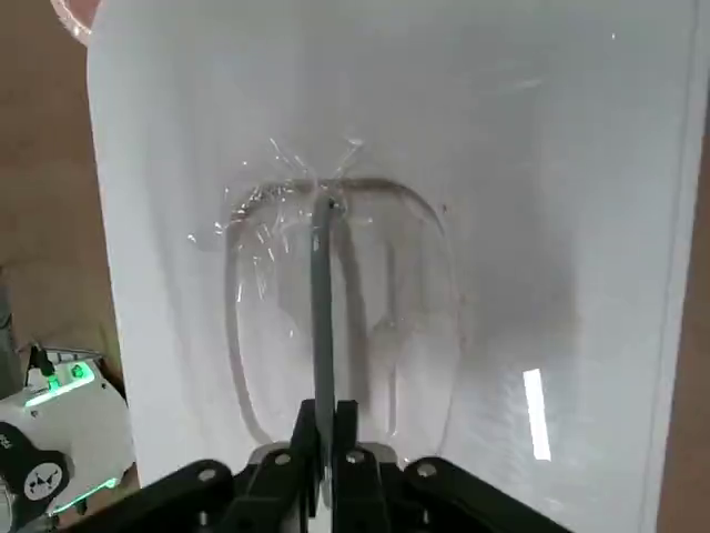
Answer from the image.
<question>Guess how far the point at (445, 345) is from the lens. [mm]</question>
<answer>~185 mm.</answer>
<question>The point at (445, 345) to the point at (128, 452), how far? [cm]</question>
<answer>~52.8 cm.</answer>
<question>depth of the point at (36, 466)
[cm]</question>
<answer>~46.5 cm.</answer>
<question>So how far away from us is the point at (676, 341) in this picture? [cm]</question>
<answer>~16.4 cm.</answer>
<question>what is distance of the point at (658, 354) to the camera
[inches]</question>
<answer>~6.5 in.</answer>
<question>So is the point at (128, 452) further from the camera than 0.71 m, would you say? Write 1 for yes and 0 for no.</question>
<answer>0</answer>
